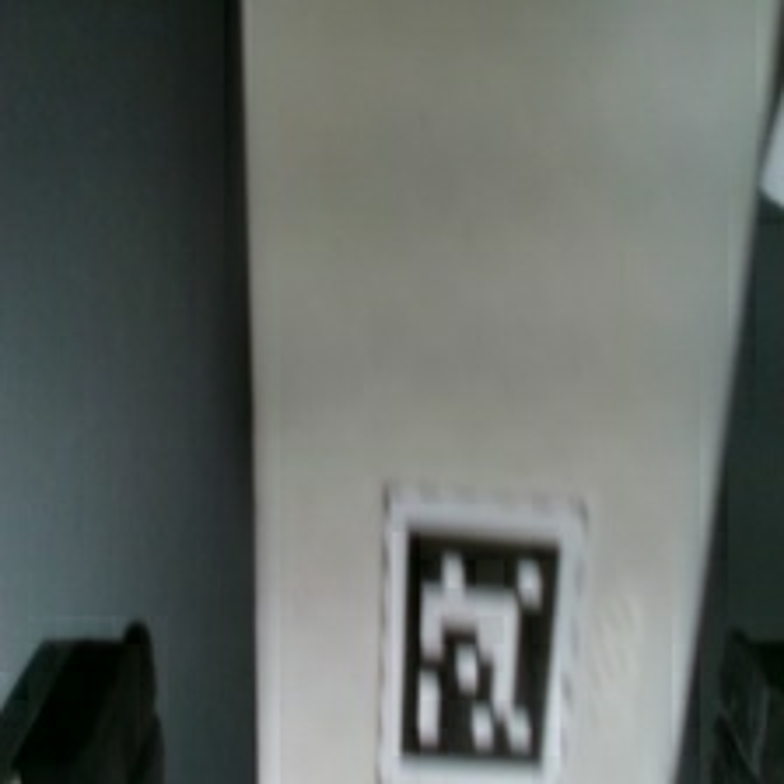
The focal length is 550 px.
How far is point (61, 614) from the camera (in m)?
0.108
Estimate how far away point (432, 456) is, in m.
0.072
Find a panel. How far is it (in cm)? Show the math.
Position in the image: (474, 316)
Edge pixels: (257, 391), (726, 391)
Apparent span = 726 - 257 = 469 px
Physical span ≈ 6.0 cm
Distance = focal length * physical span / apparent span = 550 * 6.0 / 469 = 7.0 cm
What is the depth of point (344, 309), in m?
0.069
